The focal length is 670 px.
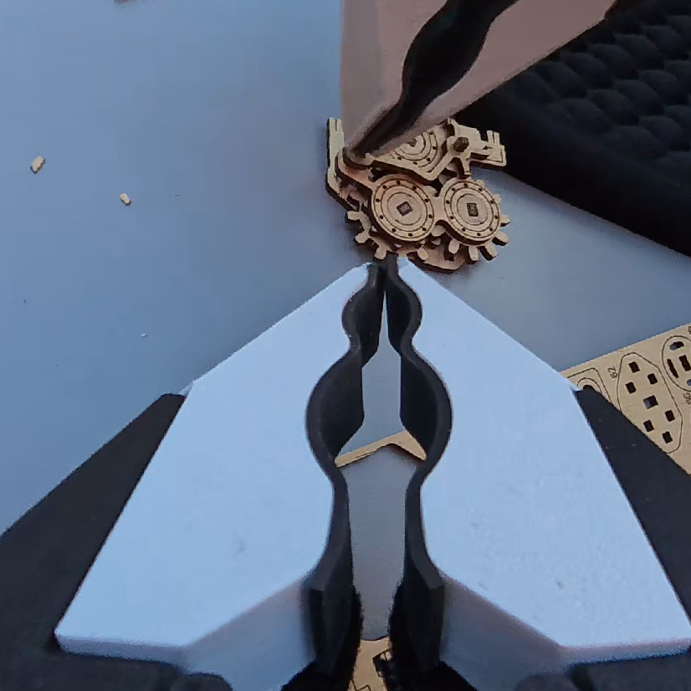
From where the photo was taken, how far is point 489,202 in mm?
198

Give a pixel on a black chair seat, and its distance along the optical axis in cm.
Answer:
(673, 133), 22.4 cm

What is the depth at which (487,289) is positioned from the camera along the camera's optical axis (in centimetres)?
20.2

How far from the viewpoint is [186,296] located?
0.563 ft

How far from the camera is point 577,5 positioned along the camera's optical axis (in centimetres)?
13.6

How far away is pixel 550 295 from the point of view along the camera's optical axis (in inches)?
8.26

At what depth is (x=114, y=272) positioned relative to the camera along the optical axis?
16.8 centimetres

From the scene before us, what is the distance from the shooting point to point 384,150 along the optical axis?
175 mm

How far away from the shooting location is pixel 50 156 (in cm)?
17.1

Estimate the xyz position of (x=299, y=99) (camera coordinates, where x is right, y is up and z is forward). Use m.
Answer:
(-0.013, 0.074, 0.201)

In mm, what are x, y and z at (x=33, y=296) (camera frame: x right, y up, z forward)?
(-71, 12, 160)

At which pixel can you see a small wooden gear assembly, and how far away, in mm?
(419, 204), 190 mm

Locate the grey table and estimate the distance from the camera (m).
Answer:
[22,307], 0.159 m
